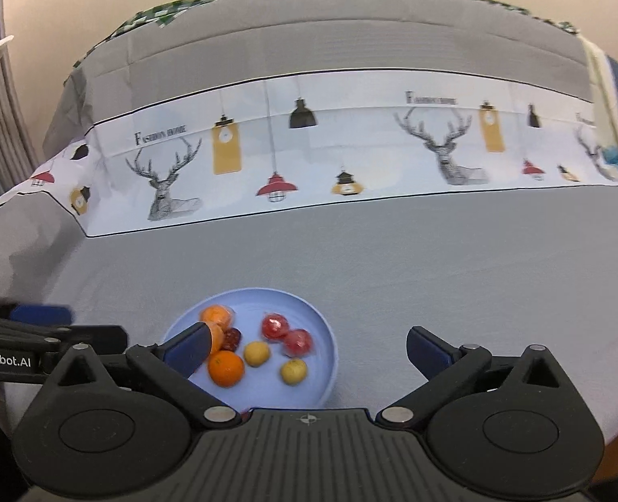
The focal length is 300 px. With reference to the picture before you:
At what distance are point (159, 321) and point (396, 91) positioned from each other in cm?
62.7

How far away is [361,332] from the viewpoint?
1.072 feet

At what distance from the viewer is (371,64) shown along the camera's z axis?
0.556m

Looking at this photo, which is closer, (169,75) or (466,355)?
(466,355)

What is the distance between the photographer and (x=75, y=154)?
565 millimetres

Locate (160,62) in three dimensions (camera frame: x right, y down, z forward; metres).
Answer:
(-0.335, -0.429, 0.525)

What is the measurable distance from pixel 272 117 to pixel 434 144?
35.4 centimetres

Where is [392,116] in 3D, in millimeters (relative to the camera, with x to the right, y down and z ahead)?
(179, -290, 587)

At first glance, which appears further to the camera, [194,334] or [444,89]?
[444,89]

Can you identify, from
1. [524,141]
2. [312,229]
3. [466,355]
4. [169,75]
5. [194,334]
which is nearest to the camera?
[466,355]

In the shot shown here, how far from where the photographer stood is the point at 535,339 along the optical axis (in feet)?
0.904

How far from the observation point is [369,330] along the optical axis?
1.073ft

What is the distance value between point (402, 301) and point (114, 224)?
0.587 metres

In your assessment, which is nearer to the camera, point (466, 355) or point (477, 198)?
point (466, 355)

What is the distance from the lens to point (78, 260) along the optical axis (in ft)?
1.551

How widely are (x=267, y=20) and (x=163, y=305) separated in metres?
0.602

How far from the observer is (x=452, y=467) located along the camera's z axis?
0.125ft

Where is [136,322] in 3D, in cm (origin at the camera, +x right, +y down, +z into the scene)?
(-23.9, 9.8, 36.1)

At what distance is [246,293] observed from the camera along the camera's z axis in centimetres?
36.1

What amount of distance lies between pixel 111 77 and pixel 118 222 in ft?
1.186

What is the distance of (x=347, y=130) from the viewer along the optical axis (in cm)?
59.1

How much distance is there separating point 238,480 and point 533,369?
8.9 cm

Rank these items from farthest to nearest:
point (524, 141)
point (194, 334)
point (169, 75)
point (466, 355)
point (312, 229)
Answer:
point (524, 141) > point (169, 75) > point (312, 229) > point (194, 334) > point (466, 355)
